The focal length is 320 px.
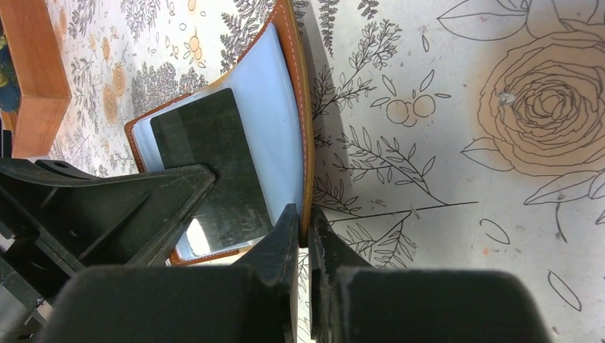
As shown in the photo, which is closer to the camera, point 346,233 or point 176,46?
point 346,233

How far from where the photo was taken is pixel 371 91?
0.127 metres

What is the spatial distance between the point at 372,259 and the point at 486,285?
0.368 ft

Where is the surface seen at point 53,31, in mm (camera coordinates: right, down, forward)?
(-331, -186, 420)

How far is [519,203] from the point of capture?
0.323 feet

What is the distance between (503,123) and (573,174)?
2.4cm

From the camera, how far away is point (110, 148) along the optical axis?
1.139 feet

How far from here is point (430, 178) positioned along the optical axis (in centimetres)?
11.7

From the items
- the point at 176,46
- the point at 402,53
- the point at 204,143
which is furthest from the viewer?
the point at 176,46

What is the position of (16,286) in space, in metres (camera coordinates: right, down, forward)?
(-0.140, 0.056, 0.154)

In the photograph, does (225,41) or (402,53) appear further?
(225,41)

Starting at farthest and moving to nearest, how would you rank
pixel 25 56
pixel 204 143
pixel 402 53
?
pixel 25 56 > pixel 204 143 > pixel 402 53

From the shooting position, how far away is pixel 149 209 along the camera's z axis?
17.8 cm

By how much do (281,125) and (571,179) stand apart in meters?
0.110

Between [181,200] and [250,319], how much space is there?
155 millimetres

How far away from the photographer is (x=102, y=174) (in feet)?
1.258

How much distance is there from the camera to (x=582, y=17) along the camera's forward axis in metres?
0.083

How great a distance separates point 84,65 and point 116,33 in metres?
0.108

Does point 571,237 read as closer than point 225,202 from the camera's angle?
Yes

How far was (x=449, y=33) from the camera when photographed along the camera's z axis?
0.105 metres

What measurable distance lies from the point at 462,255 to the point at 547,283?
26 millimetres

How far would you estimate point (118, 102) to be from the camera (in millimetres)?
310

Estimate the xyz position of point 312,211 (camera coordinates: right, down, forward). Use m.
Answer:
(0.004, 0.017, 0.134)
